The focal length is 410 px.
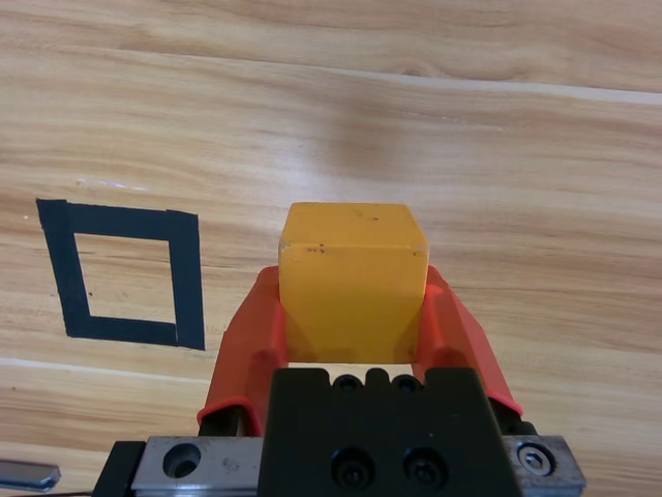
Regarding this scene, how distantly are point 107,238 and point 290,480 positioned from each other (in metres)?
0.24

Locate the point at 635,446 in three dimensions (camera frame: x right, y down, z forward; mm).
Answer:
(231, 144, 305)

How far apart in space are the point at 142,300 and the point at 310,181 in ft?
0.47

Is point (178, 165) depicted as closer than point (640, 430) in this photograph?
Yes

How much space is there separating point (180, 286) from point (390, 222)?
188mm

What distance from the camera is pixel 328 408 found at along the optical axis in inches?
2.89

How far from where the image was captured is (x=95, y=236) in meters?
0.26

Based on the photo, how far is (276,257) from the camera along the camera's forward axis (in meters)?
0.26

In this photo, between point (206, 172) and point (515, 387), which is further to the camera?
point (515, 387)

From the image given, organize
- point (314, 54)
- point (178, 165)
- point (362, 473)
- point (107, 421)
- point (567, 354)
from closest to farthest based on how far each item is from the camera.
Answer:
point (362, 473) → point (314, 54) → point (178, 165) → point (567, 354) → point (107, 421)

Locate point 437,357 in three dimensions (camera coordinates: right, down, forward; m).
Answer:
(0.026, 0.025, 0.101)

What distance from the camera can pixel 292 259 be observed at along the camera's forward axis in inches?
4.38

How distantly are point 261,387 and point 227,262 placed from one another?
17.6 cm

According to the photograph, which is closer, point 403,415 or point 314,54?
point 403,415

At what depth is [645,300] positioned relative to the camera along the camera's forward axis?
254 mm

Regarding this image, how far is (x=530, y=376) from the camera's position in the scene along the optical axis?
0.28 m

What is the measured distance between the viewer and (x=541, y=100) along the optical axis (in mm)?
210

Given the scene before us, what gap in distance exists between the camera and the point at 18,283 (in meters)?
0.28

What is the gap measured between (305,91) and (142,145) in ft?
0.33

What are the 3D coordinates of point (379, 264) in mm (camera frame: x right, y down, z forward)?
(13, 2, 111)

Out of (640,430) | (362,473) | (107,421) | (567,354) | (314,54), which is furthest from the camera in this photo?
(107,421)

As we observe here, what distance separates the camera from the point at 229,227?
0.819 feet

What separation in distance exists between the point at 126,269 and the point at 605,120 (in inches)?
11.67
